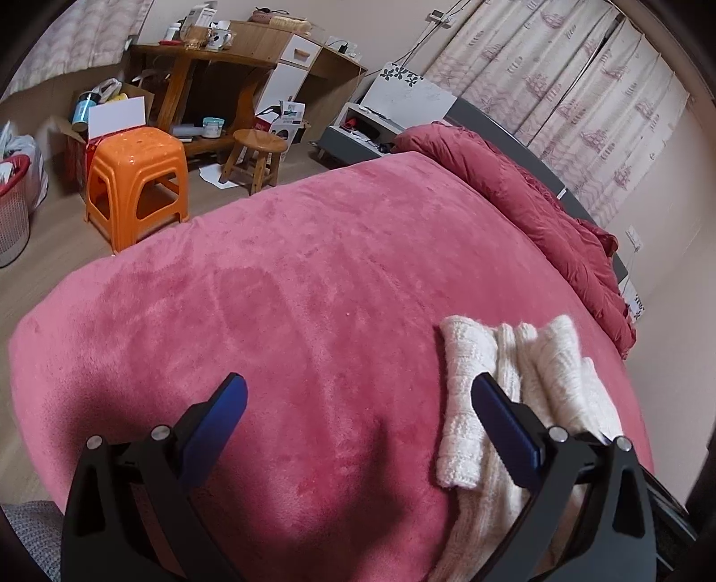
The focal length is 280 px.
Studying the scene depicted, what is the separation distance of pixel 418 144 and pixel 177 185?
89.4cm

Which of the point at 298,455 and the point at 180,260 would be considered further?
the point at 180,260

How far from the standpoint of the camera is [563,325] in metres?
0.168

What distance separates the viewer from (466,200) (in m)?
0.662

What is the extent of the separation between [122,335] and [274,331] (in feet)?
0.276

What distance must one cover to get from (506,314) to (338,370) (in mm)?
259

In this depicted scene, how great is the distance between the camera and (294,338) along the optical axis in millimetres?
151

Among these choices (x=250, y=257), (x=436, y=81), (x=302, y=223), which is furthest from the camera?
(x=436, y=81)

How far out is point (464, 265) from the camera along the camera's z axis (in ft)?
1.115

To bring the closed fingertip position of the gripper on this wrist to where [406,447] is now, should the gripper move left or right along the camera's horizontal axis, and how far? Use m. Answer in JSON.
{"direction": "right", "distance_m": 0.027}

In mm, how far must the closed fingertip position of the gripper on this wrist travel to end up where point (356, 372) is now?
27

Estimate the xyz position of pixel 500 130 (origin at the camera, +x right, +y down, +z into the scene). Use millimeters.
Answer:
(916, -1095, 1361)

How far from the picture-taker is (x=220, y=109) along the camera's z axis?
0.940 meters

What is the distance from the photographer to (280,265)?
0.182 m

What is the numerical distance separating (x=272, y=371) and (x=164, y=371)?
0.180ft

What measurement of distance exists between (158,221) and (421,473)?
2.764ft

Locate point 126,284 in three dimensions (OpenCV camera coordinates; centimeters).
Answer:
(-12.5, -0.9, 11.1)

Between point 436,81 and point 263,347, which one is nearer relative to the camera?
point 263,347

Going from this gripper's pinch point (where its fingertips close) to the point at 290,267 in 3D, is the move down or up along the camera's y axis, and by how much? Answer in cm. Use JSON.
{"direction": "up", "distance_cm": 5.8}

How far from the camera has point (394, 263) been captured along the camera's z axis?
0.259 metres

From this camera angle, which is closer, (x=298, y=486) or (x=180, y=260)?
(x=298, y=486)

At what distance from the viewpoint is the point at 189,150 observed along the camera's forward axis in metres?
0.800

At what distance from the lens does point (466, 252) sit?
1.248ft

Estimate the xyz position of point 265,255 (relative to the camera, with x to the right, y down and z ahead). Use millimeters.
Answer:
(-64, -31, 182)

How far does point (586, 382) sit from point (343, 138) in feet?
5.253

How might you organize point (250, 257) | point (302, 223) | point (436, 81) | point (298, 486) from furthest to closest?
point (436, 81) → point (302, 223) → point (250, 257) → point (298, 486)

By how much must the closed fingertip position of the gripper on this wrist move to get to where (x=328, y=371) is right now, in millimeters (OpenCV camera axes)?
(-16, 4, 17)
